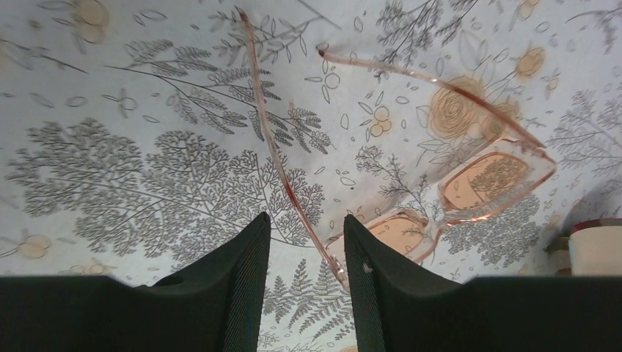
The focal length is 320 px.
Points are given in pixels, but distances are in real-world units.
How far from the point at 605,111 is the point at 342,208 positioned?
0.217 metres

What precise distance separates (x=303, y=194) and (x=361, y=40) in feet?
0.299

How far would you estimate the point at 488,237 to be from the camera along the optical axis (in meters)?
0.266

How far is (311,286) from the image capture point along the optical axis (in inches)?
9.04

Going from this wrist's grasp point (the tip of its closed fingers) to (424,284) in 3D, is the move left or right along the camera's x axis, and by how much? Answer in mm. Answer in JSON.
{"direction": "right", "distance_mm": 27}

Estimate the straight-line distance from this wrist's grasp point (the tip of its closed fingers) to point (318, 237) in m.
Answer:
0.065

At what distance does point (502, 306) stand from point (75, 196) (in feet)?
0.595

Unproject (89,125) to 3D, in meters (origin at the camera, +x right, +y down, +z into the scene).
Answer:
(-0.100, -0.025, 0.141)

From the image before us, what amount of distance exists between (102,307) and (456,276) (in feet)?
0.973

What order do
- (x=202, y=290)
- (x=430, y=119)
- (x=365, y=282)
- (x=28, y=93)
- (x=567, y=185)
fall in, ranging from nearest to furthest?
(x=202, y=290)
(x=365, y=282)
(x=28, y=93)
(x=430, y=119)
(x=567, y=185)

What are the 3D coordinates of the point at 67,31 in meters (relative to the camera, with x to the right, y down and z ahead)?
(-0.097, -0.058, 0.124)

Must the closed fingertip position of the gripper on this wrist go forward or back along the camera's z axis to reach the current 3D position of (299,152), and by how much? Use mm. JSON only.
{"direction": "forward", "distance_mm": 28}

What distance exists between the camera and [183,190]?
168mm

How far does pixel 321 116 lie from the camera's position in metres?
0.172

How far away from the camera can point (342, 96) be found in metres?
0.170

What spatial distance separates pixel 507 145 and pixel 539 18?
81mm

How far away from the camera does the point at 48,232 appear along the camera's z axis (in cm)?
15.7

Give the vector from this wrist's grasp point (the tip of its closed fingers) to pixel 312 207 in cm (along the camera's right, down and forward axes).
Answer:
(0.2, -0.1, 4.8)

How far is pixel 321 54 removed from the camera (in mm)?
156

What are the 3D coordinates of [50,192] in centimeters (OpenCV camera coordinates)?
(-12.5, 0.6, 14.9)

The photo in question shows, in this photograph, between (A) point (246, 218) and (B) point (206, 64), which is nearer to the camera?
(B) point (206, 64)

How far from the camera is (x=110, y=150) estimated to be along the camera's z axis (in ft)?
0.486

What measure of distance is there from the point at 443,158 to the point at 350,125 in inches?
2.96

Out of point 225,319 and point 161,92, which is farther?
point 161,92

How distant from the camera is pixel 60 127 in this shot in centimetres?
13.8

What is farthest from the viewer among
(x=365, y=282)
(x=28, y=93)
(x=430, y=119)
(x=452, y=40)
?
(x=430, y=119)

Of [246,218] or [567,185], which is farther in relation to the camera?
[567,185]
